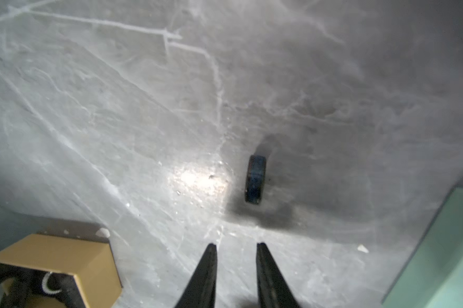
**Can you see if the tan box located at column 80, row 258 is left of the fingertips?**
Yes.

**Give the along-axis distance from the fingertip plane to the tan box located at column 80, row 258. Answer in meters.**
0.016 meters.

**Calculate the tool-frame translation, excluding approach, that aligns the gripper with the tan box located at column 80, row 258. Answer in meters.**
0.106 meters left; 0.029 meters down.

